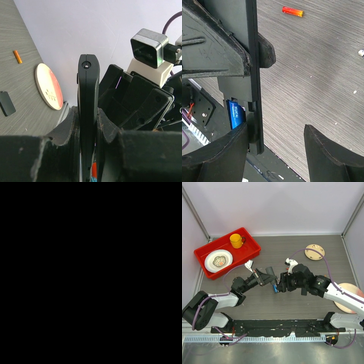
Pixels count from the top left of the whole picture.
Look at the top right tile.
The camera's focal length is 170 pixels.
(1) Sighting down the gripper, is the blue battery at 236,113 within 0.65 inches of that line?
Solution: Nope
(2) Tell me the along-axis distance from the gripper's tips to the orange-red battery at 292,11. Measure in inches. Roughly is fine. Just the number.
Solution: 10
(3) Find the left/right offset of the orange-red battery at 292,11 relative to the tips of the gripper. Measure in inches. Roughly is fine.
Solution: right 1
